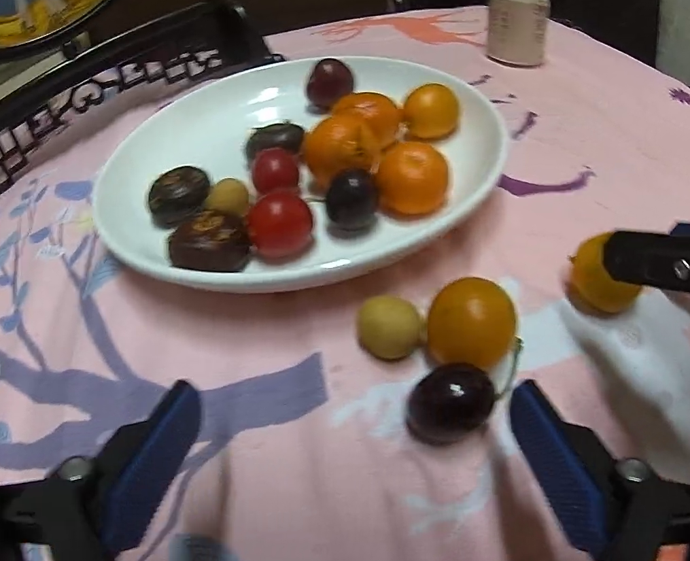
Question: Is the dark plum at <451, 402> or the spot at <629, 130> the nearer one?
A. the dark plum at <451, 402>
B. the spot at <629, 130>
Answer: A

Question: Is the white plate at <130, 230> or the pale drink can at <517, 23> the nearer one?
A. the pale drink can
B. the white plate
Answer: B

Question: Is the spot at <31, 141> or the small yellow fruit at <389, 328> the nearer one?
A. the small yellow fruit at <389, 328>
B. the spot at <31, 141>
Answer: A

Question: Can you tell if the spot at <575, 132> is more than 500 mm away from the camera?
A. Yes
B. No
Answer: B

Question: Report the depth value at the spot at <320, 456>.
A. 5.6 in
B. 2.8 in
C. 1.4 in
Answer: A

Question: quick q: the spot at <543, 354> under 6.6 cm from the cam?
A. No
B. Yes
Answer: A

